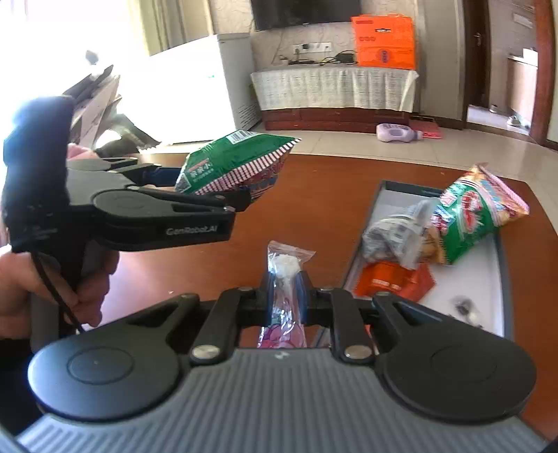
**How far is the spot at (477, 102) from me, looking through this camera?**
2.34 metres.

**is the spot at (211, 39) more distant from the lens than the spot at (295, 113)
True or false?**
False.

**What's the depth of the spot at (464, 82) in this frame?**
1.46 metres.

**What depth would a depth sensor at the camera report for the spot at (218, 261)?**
0.33 metres.

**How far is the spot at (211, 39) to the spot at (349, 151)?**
1.25 metres.

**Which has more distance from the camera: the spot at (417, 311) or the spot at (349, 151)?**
The spot at (349, 151).

